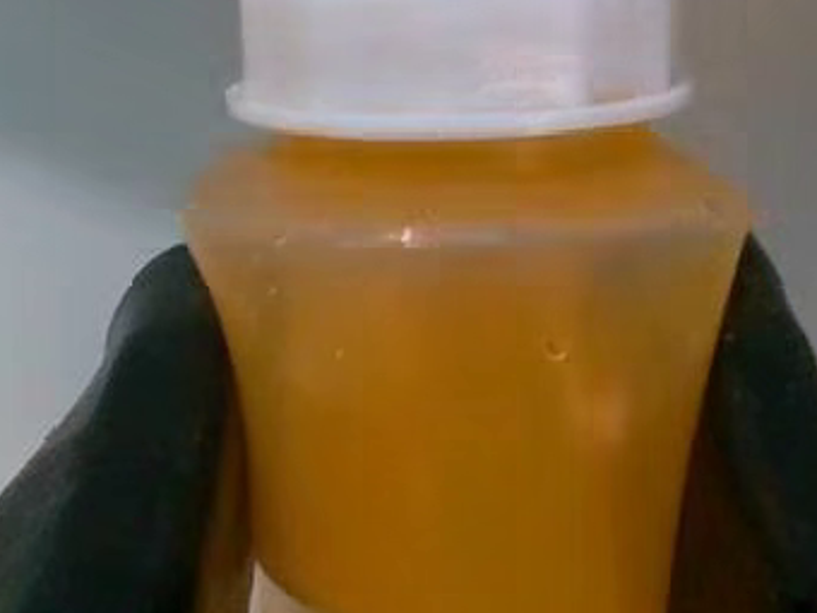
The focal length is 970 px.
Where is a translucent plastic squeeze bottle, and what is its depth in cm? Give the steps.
Location: (467, 270)
Endpoints: (198, 257), (736, 257)
Size in the image = 736 - 198 = 538 px
Actual size: about 4.0 cm
Depth = focal length * actual size / size in the image = 970 * 4.0 / 538 = 7.2 cm
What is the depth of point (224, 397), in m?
0.068
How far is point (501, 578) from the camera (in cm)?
6.7
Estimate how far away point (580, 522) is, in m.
0.066
